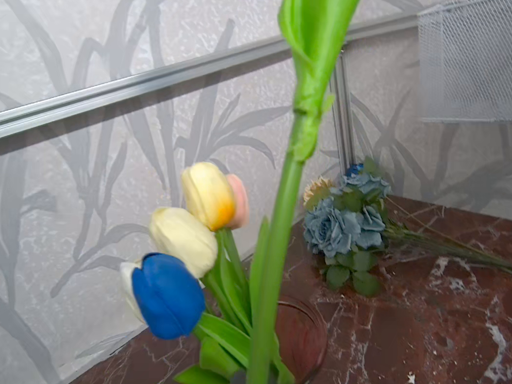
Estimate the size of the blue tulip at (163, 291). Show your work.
Physical size: about 4.3 cm
Edges: (141, 259), (191, 330)
Size in the image = sqrt((191 - 141)^2 + (330 - 259)^2) = 87 px
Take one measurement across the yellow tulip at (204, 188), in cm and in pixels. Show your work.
Physical size: about 4.3 cm
Edges: (192, 166), (225, 225)
Size in the image = sqrt((225 - 192)^2 + (225 - 166)^2) = 68 px
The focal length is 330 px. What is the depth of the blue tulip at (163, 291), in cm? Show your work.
Depth = focal length * physical size / size in the image = 330 * 4.3 / 87 = 16.3 cm
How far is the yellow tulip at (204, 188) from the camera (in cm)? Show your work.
Depth = focal length * physical size / size in the image = 330 * 4.3 / 68 = 20.9 cm
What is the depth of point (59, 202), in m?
0.528
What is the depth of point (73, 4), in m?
0.493
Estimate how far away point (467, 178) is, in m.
0.721
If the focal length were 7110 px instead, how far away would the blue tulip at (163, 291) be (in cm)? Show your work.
Depth = focal length * physical size / size in the image = 7110 * 4.3 / 87 = 351.4 cm
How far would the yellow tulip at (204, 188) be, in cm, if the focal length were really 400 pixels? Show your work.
Depth = focal length * physical size / size in the image = 400 * 4.3 / 68 = 25.3 cm
